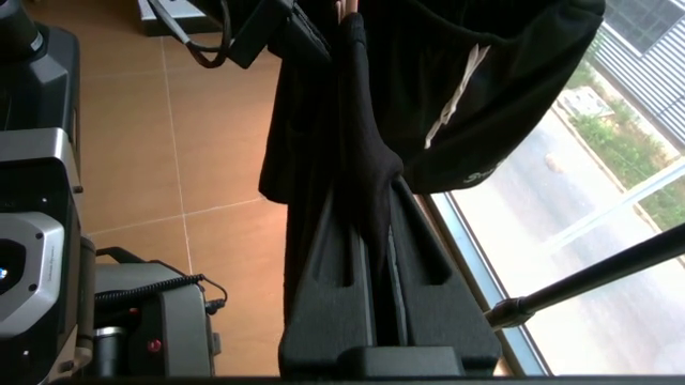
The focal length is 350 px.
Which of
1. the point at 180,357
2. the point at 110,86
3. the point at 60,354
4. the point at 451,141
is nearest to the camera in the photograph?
the point at 60,354

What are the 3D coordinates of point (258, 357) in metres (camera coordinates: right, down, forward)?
(-0.265, 0.536, 1.124)

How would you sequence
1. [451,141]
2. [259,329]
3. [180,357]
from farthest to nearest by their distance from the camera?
[259,329] → [180,357] → [451,141]

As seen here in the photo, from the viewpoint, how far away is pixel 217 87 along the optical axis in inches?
67.49

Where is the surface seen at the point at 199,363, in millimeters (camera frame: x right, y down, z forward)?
(-347, 420, 850)

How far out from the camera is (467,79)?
0.443m

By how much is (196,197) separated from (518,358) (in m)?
1.322

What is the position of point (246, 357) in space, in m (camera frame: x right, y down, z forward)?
(-0.302, 0.533, 1.117)

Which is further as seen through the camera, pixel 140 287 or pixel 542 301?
pixel 140 287

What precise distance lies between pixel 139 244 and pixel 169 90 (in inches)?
31.52

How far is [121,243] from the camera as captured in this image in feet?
4.066

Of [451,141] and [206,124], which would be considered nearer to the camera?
[451,141]

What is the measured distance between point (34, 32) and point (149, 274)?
25.77 inches

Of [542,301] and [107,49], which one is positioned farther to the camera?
[107,49]

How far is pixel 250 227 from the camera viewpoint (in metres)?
1.360

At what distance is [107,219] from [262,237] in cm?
57.5

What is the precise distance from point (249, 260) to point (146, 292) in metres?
0.414

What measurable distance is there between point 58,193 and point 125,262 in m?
0.638

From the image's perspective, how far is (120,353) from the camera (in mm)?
880

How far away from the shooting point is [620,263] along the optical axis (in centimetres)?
29.0

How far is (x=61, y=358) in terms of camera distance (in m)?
0.364

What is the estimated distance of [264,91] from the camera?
5.727 feet

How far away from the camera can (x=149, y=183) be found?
1389 millimetres
